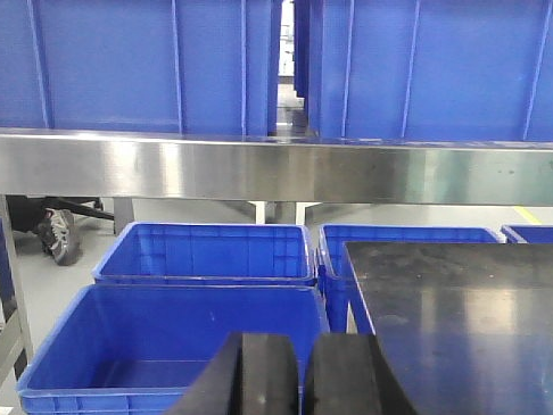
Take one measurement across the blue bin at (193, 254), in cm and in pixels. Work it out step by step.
Real size ≈ 45.7 cm
Edge pixels: (107, 253), (313, 256)
Size in pixels = √((313 − 107)² + (256 − 253)²) = 206 px
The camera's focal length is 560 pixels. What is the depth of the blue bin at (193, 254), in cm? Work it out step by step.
Distance = focal length × real size ÷ size in pixels = 560 × 45.7 ÷ 206 = 124.2 cm
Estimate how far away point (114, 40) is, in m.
0.551
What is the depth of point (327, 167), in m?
0.555
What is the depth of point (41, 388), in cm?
77.2
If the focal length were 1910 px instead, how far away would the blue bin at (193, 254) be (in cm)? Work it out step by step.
Distance = focal length × real size ÷ size in pixels = 1910 × 45.7 ÷ 206 = 423.7 cm
